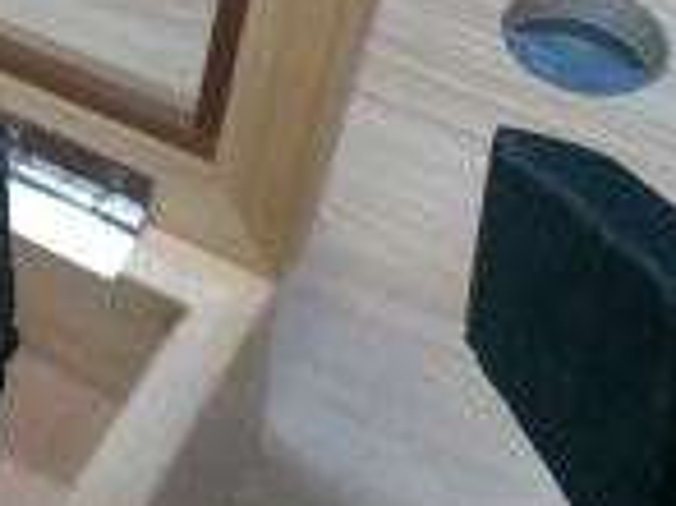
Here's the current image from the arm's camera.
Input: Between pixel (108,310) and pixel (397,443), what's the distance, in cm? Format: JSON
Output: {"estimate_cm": 8.5}
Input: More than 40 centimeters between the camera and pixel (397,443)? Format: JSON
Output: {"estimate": false}
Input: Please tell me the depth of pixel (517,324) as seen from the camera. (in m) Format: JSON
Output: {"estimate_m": 0.100}
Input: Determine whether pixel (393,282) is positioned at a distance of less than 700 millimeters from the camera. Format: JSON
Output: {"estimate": true}
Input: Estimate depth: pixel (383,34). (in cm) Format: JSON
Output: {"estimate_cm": 31.9}
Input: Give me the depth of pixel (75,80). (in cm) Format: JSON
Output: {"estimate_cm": 18.1}
